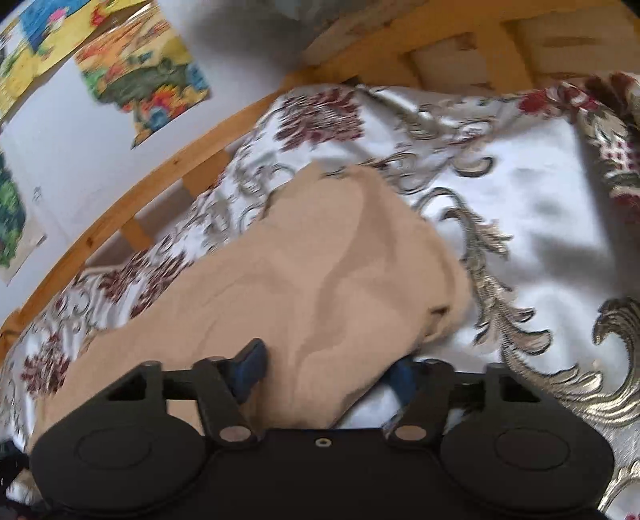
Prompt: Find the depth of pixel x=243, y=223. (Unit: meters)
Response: 0.422 meters

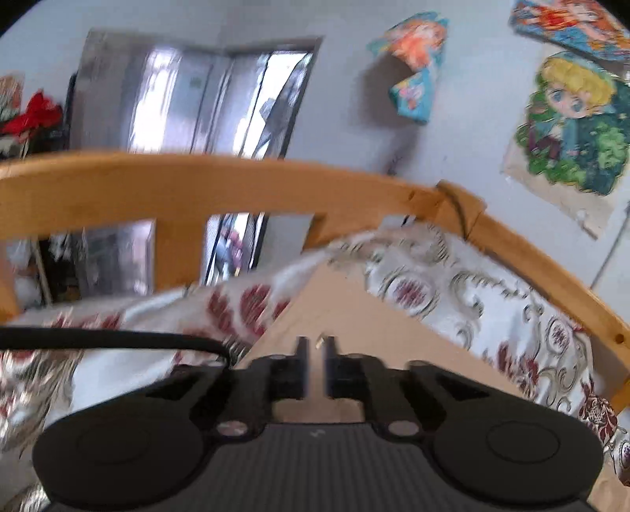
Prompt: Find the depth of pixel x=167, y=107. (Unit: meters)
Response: 1.394 meters

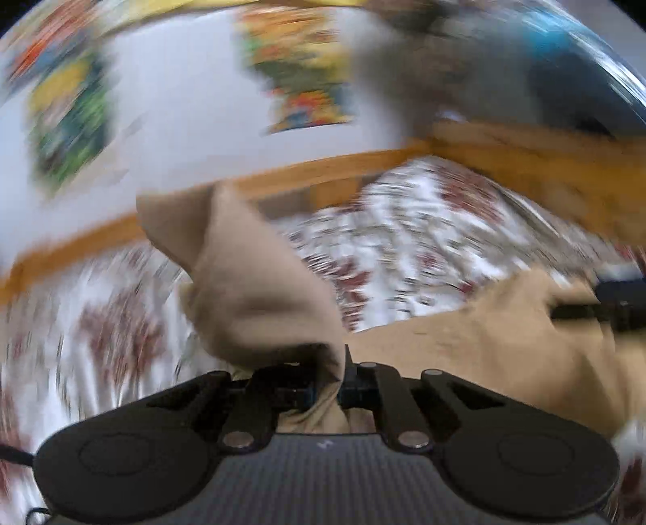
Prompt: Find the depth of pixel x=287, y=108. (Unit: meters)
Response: 0.651 meters

